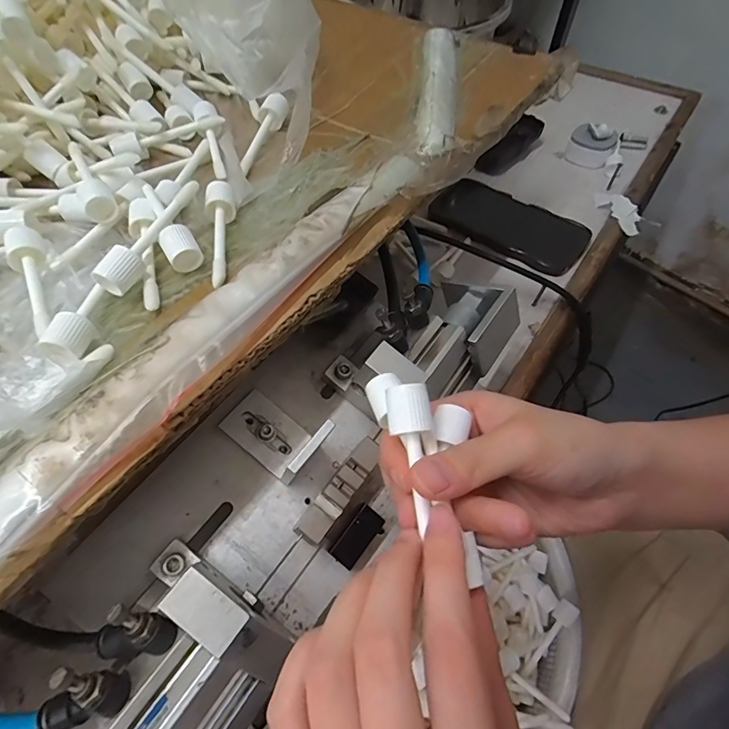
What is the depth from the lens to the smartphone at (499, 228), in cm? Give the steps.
Edge pixels: (435, 198), (580, 257)
True span across the view ≈ 17.4 cm
Span in the image = √((580 - 435)² + (257 - 198)²) = 157 px
Focal length ≈ 430 px
Depth = focal length · true span / span in the image = 430 · 17.4 / 157 = 47.7 cm
